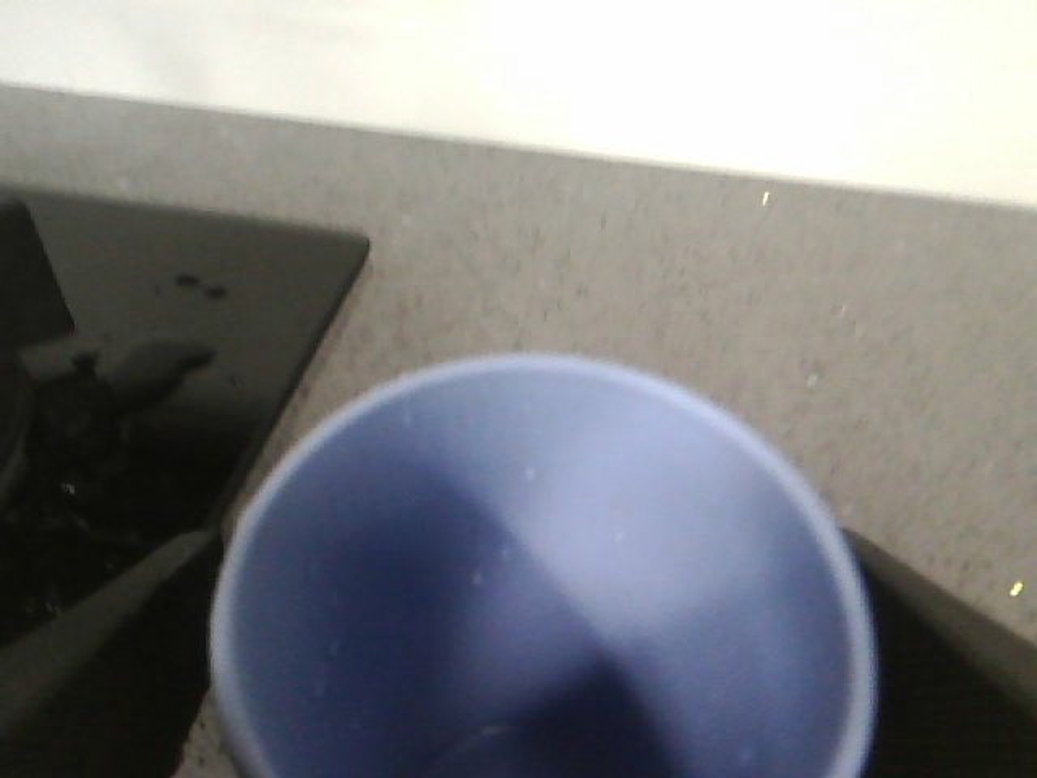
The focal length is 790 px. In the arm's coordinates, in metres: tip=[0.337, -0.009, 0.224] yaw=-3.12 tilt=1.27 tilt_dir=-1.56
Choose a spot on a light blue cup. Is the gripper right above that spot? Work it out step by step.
Light blue cup: pixel (545, 568)
Where the gripper would land: (529, 601)
Gap right in the image ≈ 0.003 m
Gap up in the image ≈ 0.003 m
Image right, in the arm's axes = (cos(yaw), sin(yaw)) = (cos(-3.12), sin(-3.12)) = (-1.000, -0.022)
Image up, in the arm's axes = (-sin(yaw), cos(yaw)) = (0.022, -1.000)
Move = gap right × image right + gap up × image up = 0.003 × (-1.000, -0.022) + 0.003 × (0.022, -1.000) = (-0.003, -0.003) m
Target = tip + move = (0.337, -0.009) + (-0.003, -0.003) = (0.334, -0.012) m
Length of the move = √((-0.003)² + (-0.003)²) = 0.004 m
Lined up (within 0.02 m)? 0.004 < 0.02, so yes
